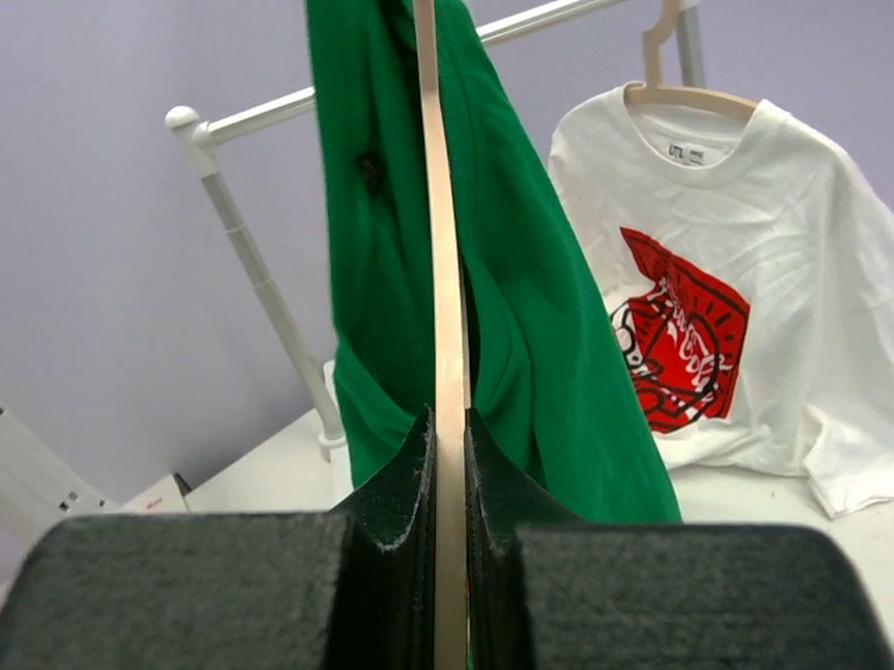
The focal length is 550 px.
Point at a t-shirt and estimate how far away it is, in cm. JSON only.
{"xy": [736, 240], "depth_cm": 48.4}
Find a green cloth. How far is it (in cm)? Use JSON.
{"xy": [569, 377], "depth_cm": 17.9}
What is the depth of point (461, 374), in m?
0.13
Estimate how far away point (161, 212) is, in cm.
69.4
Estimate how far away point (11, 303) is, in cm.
63.1
